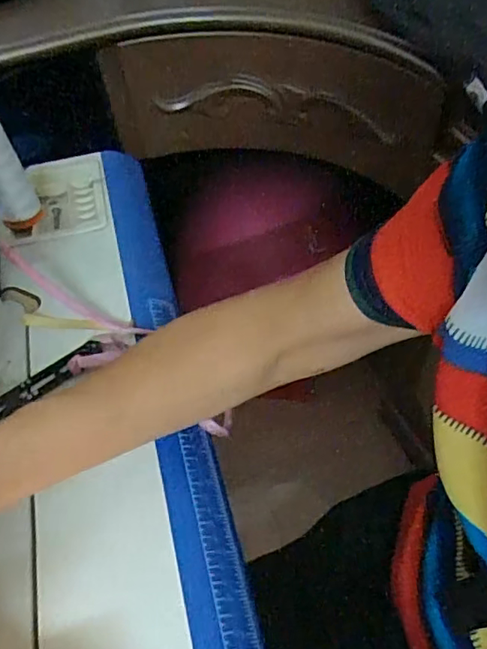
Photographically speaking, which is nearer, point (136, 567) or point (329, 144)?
point (136, 567)

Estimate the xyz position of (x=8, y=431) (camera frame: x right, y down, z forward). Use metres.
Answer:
(-0.129, 0.059, 0.305)

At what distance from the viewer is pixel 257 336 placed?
0.349 metres

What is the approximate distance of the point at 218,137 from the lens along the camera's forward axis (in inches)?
33.58

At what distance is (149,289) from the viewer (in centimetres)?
50.1

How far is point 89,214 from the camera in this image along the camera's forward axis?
57.1 cm

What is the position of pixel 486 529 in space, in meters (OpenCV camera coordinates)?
(0.153, 0.128, 0.319)

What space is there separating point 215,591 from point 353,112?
60.6 centimetres

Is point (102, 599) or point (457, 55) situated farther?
point (457, 55)

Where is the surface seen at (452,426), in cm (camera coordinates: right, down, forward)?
(12.9, 6.3, 31.5)

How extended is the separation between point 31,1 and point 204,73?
237 mm

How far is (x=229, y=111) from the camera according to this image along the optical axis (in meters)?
0.806

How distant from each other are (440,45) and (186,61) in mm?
348

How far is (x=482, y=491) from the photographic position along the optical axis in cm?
31.8

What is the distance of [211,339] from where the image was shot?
0.347 meters

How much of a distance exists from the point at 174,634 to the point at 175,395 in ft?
0.467

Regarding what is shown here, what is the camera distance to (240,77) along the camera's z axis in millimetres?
750

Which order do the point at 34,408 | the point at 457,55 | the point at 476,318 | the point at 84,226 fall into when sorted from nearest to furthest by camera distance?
1. the point at 476,318
2. the point at 34,408
3. the point at 84,226
4. the point at 457,55

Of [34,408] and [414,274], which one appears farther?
[34,408]

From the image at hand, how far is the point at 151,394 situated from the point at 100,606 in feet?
0.438

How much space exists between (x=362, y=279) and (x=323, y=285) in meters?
0.040

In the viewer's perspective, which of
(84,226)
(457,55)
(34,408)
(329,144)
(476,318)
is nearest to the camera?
(476,318)

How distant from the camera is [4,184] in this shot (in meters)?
0.521
